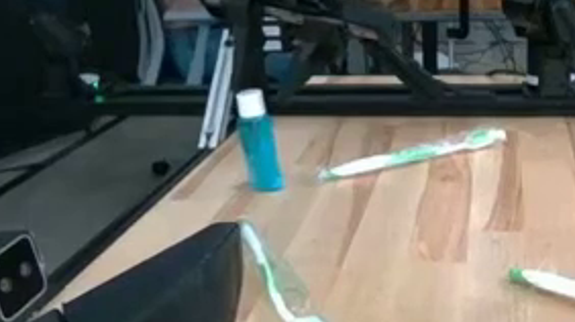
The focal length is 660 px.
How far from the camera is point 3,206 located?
2902 millimetres

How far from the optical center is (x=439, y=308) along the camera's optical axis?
41.1cm

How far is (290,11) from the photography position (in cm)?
58.9

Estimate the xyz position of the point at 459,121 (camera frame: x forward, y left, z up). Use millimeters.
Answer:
(743, -199, 46)

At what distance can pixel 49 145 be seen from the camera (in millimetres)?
3592

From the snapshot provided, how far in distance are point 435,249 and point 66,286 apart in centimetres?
26.1

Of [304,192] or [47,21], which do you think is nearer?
[304,192]

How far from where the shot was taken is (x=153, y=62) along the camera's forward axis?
8.001 ft

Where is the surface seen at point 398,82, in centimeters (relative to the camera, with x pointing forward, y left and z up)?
(86.3, -14.8, 10.3)

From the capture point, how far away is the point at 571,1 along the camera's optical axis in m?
0.671

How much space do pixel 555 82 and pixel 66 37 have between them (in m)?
0.599

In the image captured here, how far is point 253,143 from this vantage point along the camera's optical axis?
600 mm

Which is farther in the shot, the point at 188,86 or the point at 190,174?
the point at 188,86

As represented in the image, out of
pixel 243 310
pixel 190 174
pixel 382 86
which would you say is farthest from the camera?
pixel 382 86

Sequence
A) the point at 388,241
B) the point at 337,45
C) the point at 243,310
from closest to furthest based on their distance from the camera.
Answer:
the point at 243,310
the point at 388,241
the point at 337,45

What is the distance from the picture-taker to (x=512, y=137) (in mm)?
678

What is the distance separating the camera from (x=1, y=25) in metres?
3.288

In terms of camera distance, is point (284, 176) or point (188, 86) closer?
point (284, 176)

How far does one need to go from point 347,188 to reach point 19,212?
2489 millimetres

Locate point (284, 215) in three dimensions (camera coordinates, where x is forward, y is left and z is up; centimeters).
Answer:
(56.5, 0.0, -4.5)

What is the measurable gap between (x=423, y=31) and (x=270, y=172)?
127.1cm

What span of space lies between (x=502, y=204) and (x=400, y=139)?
19.1cm
